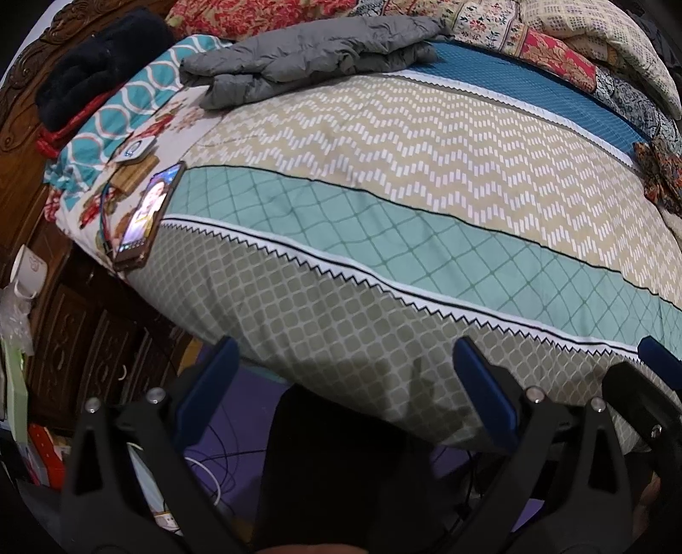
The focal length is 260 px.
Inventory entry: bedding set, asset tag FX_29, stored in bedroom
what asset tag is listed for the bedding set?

FX_29

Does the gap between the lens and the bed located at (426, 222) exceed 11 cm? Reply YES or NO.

YES.

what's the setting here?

It's a bedroom, with the camera looking at a bed covered by a patterned sheet.

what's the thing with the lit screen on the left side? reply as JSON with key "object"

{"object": "smartphone"}

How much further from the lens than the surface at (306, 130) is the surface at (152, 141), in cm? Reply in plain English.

The difference in camera distance, the surface at (152, 141) minus the surface at (306, 130), is 4.4 cm.

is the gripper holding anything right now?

No, the gripper jaws are open and empty.

